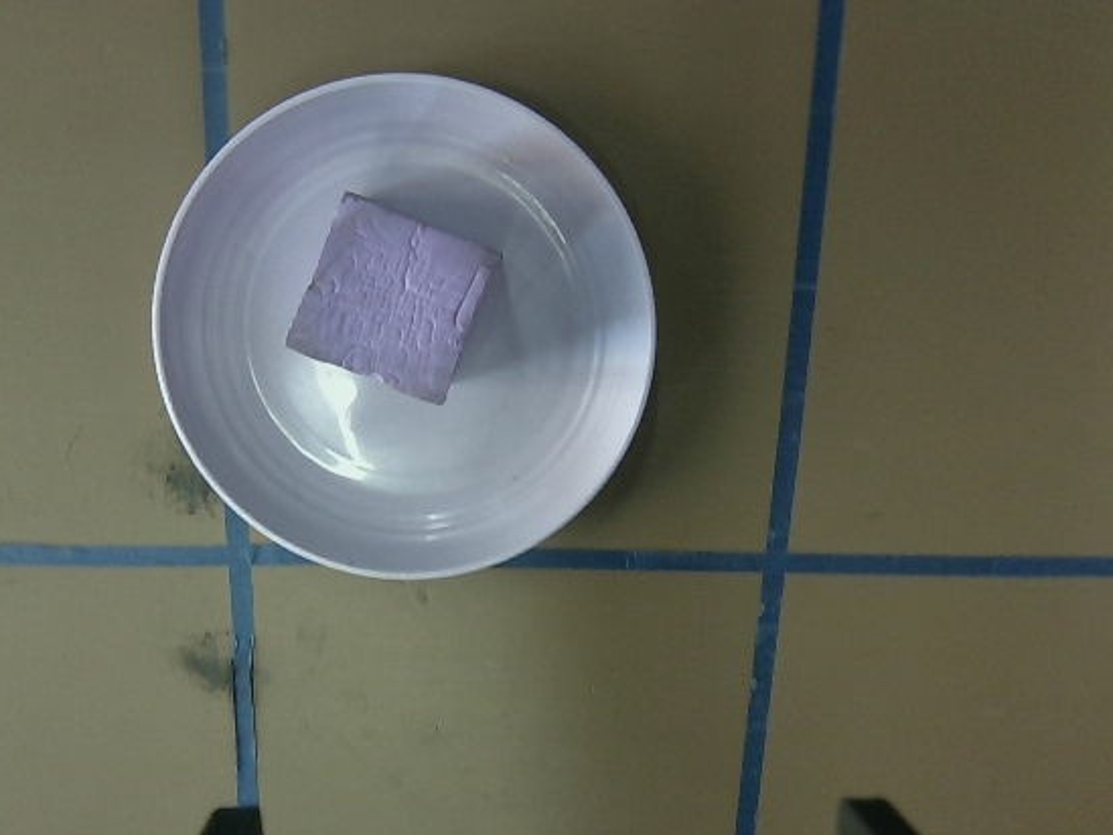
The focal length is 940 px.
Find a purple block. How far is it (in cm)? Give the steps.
Pixel: (390, 302)
Edges: (318, 269), (469, 328)
Apparent size = √((469 - 318)² + (328 - 269)²) = 162 px
Actual size ≈ 5.8 cm
Depth = focal length · actual size / apparent size = 940 · 5.8 / 162 = 33.7 cm
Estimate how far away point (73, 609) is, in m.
0.425
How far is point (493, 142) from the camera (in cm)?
36.2
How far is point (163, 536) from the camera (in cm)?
41.6
